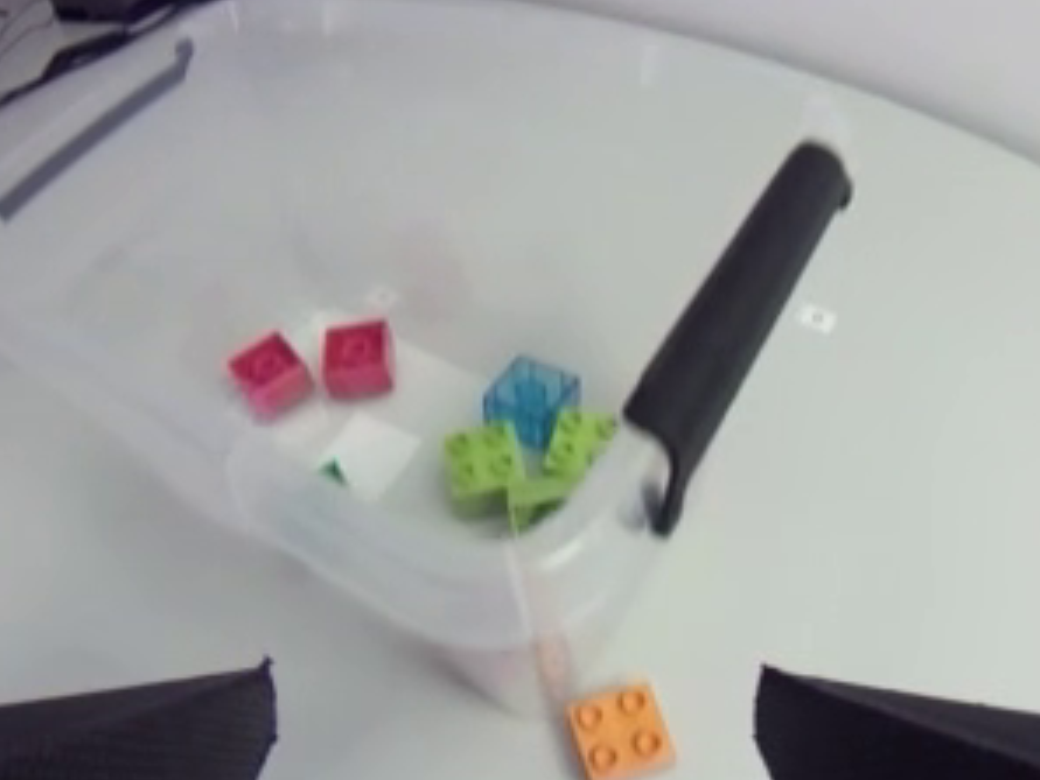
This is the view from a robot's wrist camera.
[request] Give your best guess for how wide the orange duplo brick @ 621,739 is.
[reply] 3.1 centimeters.
[request] How far into the scene is the container @ 404,159, counting from the camera?
[reply] 32.0 centimeters.
